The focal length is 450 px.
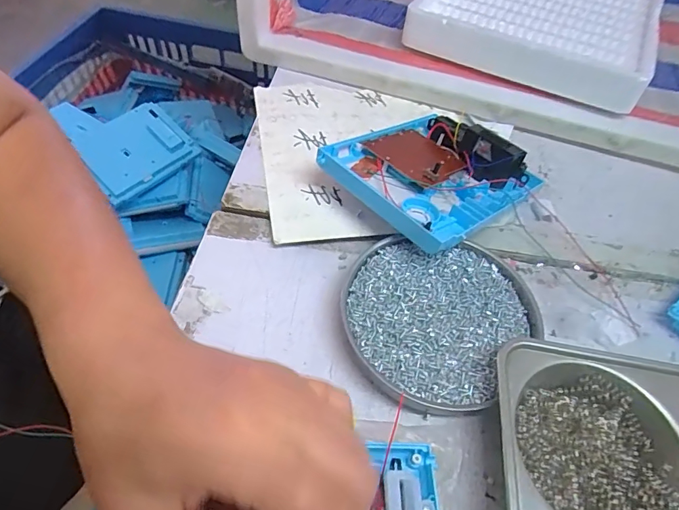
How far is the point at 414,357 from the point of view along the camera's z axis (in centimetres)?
30.5

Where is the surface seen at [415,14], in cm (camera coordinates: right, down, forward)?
(8.2, -25.8, 48.9)

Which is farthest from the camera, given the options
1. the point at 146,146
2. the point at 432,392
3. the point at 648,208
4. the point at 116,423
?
the point at 146,146

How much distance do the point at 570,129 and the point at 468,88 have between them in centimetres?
11.2

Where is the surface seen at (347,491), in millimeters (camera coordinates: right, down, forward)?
(3, 86, 165)

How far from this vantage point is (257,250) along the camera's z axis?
0.366 metres

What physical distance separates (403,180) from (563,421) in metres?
0.214

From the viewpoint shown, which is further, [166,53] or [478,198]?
[166,53]

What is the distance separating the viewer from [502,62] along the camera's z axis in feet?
1.541

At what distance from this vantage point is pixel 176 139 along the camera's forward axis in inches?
28.42

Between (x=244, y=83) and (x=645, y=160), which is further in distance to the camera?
(x=244, y=83)

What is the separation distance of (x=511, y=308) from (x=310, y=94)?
309 mm

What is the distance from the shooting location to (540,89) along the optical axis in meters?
0.474

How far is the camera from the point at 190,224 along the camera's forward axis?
0.764 metres

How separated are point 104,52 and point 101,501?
1.238 metres

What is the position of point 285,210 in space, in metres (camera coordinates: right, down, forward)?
(-0.046, -0.037, 0.383)

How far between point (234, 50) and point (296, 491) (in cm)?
111.7

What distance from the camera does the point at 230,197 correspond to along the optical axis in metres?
0.385

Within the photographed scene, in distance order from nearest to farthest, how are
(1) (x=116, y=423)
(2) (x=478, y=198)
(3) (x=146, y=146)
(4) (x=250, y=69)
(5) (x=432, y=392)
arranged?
(1) (x=116, y=423), (5) (x=432, y=392), (2) (x=478, y=198), (3) (x=146, y=146), (4) (x=250, y=69)

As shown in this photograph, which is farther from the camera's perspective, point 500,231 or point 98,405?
point 500,231

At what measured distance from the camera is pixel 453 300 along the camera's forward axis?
0.333m

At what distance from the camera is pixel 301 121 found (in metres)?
0.460

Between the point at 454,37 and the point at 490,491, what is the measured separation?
427mm
